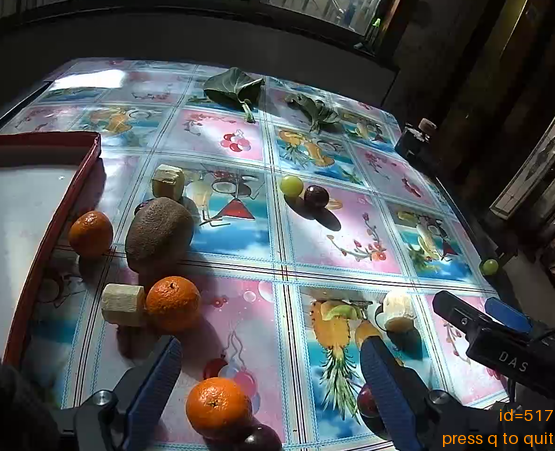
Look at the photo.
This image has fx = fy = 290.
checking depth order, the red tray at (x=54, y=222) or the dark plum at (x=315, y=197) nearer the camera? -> The red tray
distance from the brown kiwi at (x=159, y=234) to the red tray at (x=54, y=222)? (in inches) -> About 3.5 inches
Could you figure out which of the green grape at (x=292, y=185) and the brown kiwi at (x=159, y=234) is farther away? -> The green grape
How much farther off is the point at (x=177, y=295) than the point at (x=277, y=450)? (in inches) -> About 1.6 inches
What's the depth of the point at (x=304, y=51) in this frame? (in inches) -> About 45.2 inches
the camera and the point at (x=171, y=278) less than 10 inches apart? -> Yes
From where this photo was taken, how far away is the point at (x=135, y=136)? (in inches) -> About 12.6 inches
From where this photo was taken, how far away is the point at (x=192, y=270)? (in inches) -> About 8.3 inches
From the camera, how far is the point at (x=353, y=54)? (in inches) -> About 46.4 inches
